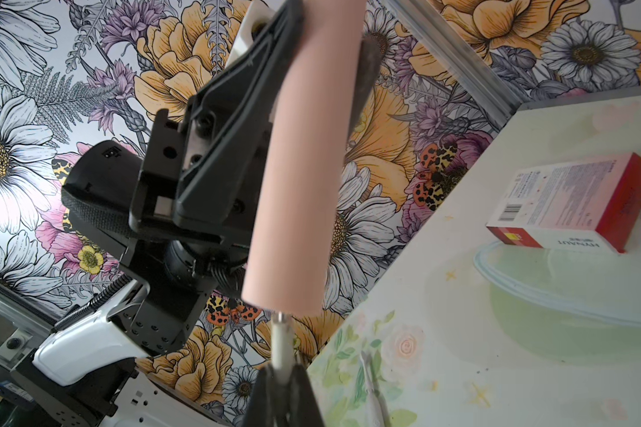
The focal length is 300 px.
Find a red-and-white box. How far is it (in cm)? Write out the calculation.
Position in the image: (568, 206)
Edges: (568, 249), (570, 161)
Size in pixels = sqrt((570 - 568)^2 + (249 - 161)^2) = 88 px
True size ≈ 10.6 cm
Distance = focal length * true size / size in pixels = 300 * 10.6 / 88 = 36.1 cm
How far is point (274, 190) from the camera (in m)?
0.094
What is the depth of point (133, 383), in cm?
42.4
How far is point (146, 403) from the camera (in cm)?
42.1
